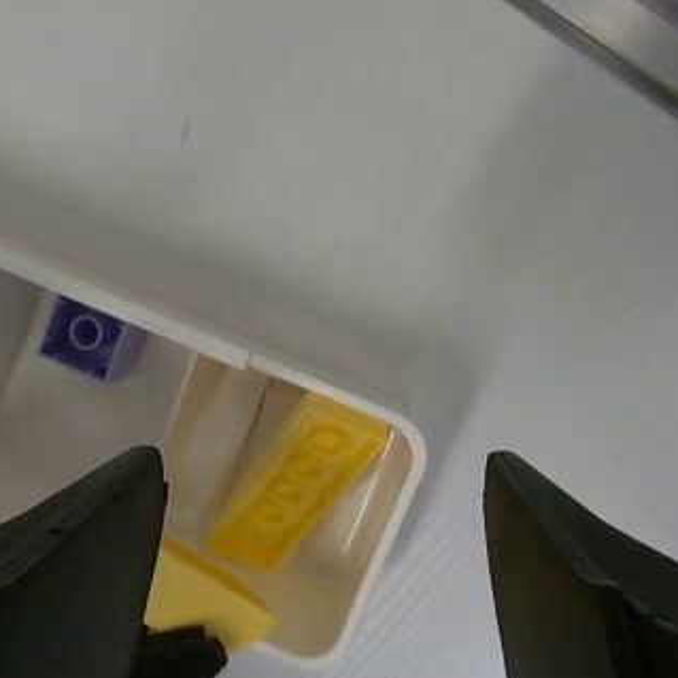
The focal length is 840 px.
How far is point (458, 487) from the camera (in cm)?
34.3
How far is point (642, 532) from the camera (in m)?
0.335
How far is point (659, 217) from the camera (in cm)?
32.1
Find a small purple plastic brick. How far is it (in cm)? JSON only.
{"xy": [86, 339], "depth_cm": 33.2}
